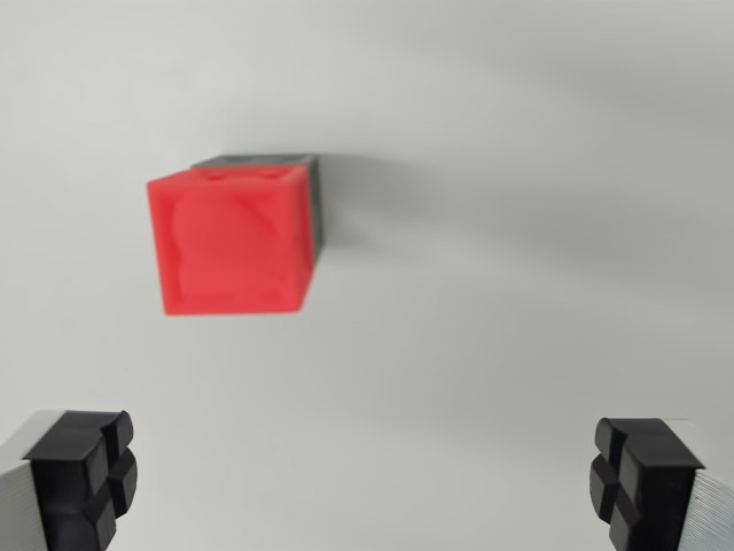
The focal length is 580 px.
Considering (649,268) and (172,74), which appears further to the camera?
(649,268)

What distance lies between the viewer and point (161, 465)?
378 millimetres

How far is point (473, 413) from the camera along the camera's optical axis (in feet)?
1.196

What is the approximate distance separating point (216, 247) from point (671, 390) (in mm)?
287

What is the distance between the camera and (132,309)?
350 millimetres

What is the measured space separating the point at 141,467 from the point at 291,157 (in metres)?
0.227

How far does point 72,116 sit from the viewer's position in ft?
1.052

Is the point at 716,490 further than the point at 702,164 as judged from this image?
No

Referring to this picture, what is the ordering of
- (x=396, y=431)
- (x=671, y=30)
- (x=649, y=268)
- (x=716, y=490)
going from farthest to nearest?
(x=396, y=431) → (x=649, y=268) → (x=671, y=30) → (x=716, y=490)

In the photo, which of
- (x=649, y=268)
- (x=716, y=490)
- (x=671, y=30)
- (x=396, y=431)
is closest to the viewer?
(x=716, y=490)

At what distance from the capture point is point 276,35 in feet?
1.010

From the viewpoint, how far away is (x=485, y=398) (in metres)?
0.362

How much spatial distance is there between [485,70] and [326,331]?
0.567 feet

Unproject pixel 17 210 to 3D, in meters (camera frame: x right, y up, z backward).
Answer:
(-0.205, 0.038, -0.335)

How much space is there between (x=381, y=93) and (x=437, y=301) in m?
0.122

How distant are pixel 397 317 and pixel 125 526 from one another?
23.4 cm

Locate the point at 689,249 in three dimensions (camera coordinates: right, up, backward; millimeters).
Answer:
(179, 16, -334)

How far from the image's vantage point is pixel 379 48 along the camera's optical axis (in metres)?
0.309

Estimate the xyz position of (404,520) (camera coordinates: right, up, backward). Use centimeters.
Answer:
(1.9, -16.1, -38.6)

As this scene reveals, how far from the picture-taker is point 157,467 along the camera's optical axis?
14.91 inches

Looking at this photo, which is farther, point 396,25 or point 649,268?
point 649,268

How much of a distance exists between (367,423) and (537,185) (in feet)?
0.582

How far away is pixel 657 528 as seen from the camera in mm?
92
